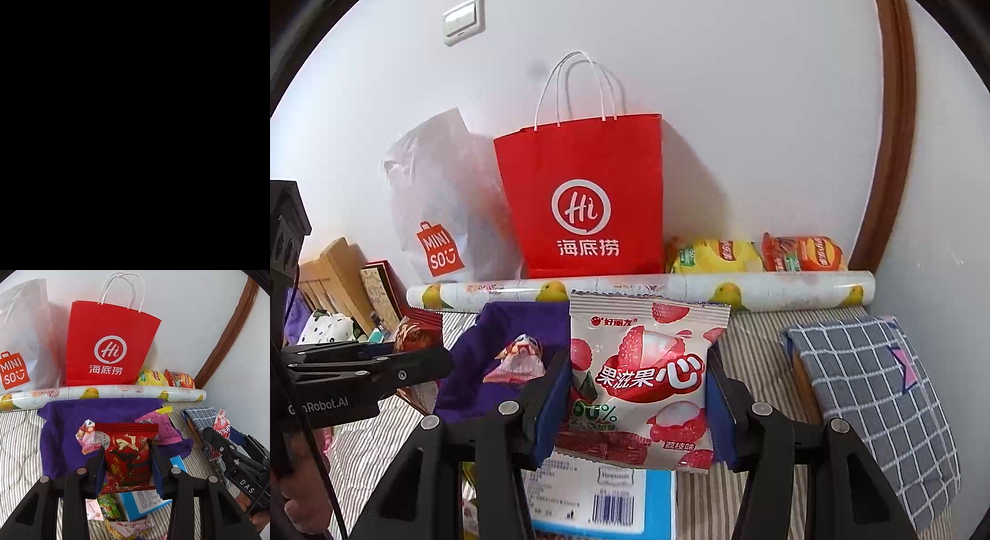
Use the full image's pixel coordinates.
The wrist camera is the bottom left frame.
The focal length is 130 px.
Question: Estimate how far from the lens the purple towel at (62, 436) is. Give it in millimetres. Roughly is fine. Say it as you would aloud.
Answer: Two hundred fifty-two millimetres.

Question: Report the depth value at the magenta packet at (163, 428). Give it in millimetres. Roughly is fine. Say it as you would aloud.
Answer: Three hundred six millimetres.

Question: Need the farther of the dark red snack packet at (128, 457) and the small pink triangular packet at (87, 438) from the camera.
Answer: The small pink triangular packet.

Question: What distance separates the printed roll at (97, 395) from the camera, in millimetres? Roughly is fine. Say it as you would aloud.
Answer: Three hundred twenty-seven millimetres.

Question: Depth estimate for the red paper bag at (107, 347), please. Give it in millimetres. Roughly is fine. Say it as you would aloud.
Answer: Two hundred ninety-five millimetres.

